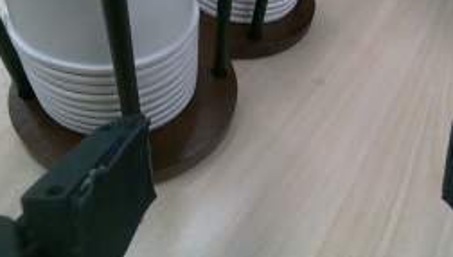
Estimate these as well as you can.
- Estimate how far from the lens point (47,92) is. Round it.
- About 0.16 metres.
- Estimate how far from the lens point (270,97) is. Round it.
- About 0.22 metres.
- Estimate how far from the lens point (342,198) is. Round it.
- About 0.18 metres.
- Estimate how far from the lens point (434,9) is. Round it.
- About 0.28 metres.
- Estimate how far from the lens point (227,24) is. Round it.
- About 0.18 metres.
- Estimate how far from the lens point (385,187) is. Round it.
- About 0.19 metres.
